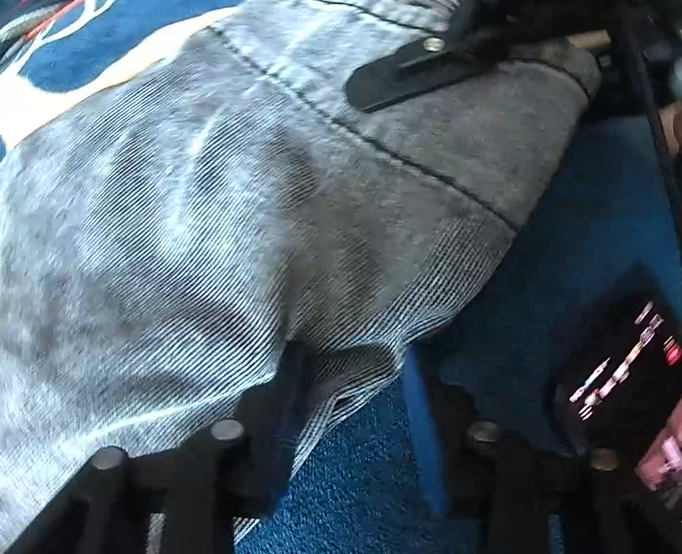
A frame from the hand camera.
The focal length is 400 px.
- how far is it the point at [447, 505] to the point at [569, 353]
In cm, please. A rough figure will do. Write numbers in words.
- Nine centimetres
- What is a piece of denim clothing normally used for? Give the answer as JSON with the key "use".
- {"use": "wearing on the body"}
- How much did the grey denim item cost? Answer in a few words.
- Can't tell from the photo.
- Hey, which is nearer the camera, the point at [422, 414] or the point at [569, 353]?
- The point at [422, 414]
- how far is it the lit screen near [660, 420] to the blue blanket near [359, 552]
In cm, please. A rough figure will do. Write numbers in words.
- Twelve centimetres
- Let me know the depth of the point at [447, 505]. In cm, please. A rough figure will do. Write numbers in words.
- Six centimetres
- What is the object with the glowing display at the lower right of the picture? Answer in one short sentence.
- It looks like a phone with its screen on.
